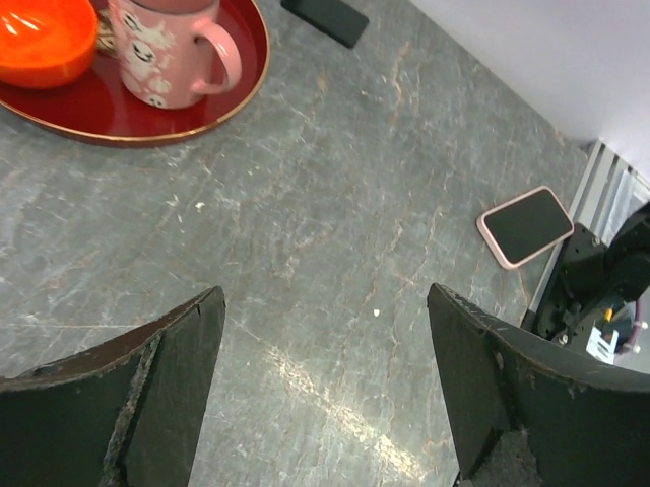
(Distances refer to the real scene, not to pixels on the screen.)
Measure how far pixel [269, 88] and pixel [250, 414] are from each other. 351 millimetres
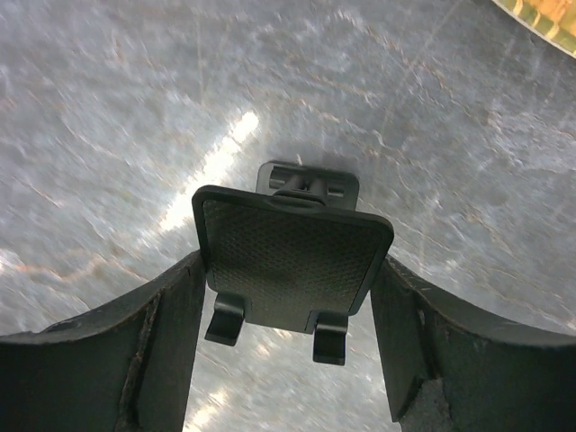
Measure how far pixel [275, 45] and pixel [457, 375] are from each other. 224 millimetres
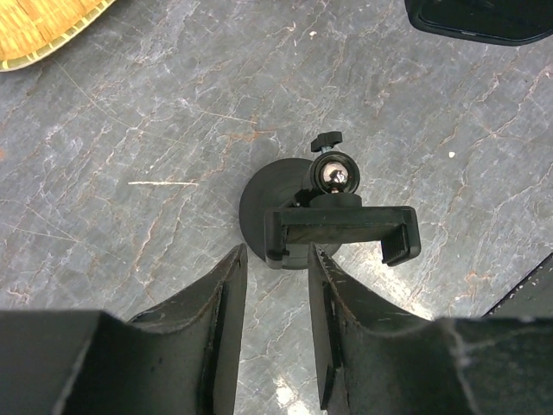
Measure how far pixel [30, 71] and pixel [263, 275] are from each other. 320 millimetres
